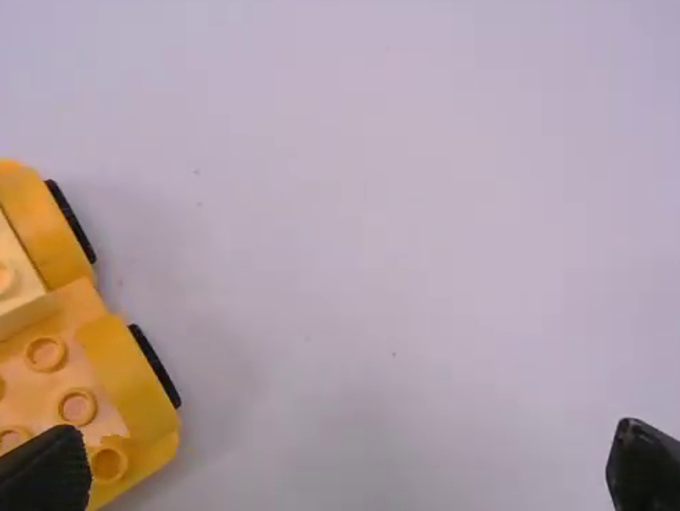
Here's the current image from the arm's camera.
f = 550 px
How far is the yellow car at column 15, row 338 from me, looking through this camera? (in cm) I'd say 13.3cm.
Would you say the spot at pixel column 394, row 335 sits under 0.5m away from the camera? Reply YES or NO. YES
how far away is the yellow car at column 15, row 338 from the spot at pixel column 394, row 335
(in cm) Around 11.2cm.
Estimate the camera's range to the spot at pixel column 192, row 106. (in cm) 19.3cm, roughly.
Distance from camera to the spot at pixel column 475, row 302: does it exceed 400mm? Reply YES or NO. NO
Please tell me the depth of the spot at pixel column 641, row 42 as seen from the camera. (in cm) Its depth is about 27.7cm.
